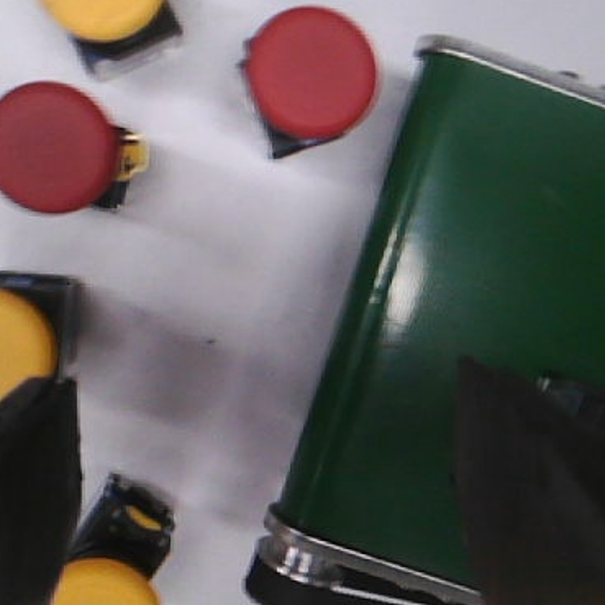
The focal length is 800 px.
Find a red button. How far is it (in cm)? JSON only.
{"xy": [51, 145], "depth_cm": 22.6}
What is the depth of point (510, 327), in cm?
24.1
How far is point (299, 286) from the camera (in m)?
0.30
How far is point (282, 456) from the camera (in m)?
0.31
